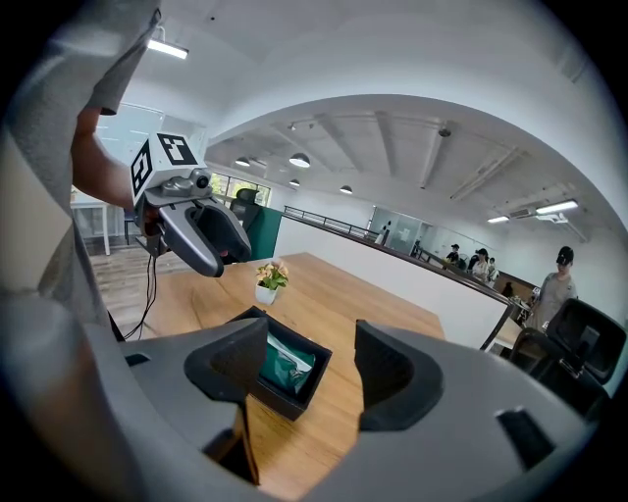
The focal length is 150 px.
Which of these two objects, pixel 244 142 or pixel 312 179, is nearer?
pixel 244 142

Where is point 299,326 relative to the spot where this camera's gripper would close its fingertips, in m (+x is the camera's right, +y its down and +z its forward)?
(-0.045, 0.195, 0.327)

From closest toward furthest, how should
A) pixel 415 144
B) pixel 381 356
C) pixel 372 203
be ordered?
pixel 381 356
pixel 415 144
pixel 372 203

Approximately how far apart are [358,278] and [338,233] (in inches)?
13.98

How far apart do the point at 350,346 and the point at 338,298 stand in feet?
0.901

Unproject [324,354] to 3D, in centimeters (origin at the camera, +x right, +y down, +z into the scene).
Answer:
(1.7, 21.8, 26.3)

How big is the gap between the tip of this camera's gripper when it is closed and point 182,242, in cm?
14.5

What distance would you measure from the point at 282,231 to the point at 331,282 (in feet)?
2.538

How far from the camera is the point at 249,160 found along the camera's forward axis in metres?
5.039

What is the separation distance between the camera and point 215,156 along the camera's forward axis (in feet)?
14.022

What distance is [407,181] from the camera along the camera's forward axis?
506.2cm

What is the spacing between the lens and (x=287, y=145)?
460.0 centimetres

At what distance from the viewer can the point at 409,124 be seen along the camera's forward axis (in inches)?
87.80

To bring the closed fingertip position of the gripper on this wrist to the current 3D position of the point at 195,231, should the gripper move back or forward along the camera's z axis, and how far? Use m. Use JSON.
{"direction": "forward", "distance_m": 0.030}

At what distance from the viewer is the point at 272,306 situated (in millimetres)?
483

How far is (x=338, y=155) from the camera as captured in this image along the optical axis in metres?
4.791

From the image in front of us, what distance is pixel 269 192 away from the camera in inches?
255.08

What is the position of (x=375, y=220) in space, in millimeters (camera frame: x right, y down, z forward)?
(2521, -1180, 5998)

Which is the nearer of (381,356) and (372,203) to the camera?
(381,356)

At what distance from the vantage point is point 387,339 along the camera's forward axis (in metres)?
0.060

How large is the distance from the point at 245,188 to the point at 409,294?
1.903 meters

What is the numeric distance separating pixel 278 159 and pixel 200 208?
21.724ft

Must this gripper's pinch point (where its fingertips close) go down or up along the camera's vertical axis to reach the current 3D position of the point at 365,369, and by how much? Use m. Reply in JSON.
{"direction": "down", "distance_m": 0.018}

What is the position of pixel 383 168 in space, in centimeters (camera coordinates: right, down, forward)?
(249.9, -297.5, 485.7)

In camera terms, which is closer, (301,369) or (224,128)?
(301,369)

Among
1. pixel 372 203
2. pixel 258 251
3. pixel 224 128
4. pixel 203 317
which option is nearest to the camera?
pixel 203 317

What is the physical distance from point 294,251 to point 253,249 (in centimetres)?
59.8
